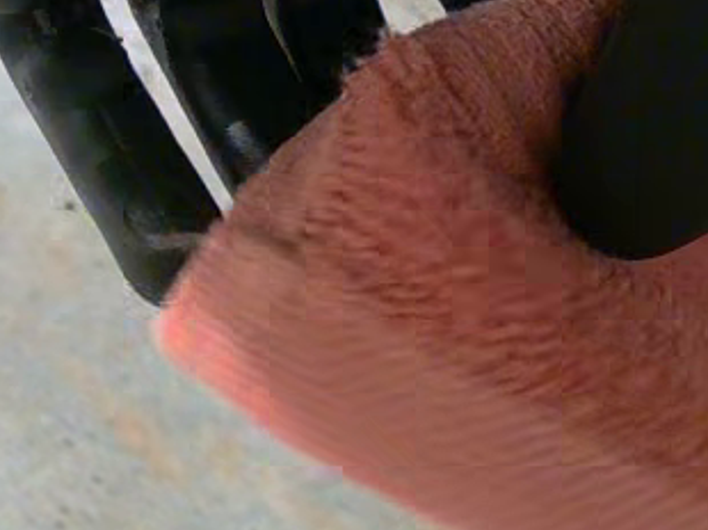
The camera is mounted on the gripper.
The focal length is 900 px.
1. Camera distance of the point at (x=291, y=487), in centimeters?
~56.4 centimeters.
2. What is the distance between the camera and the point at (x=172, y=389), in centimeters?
~59.9 centimeters.
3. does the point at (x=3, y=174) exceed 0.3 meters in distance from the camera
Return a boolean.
True
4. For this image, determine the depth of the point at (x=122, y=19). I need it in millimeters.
~686 millimeters.
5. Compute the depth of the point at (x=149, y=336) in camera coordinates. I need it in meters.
~0.612 meters.
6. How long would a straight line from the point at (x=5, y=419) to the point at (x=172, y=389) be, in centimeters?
~12.0 centimeters.
